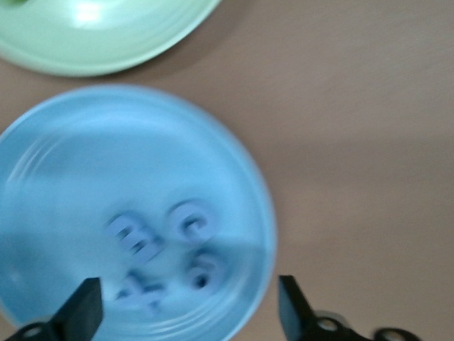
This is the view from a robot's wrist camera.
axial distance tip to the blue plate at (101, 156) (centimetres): 5.8
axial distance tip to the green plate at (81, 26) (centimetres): 5.1
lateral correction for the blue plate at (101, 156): left
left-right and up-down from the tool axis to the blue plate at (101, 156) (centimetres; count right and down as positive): (-6.5, -6.2)
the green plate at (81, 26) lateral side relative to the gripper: left
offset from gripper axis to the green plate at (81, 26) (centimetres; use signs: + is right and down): (-7.3, -14.7)
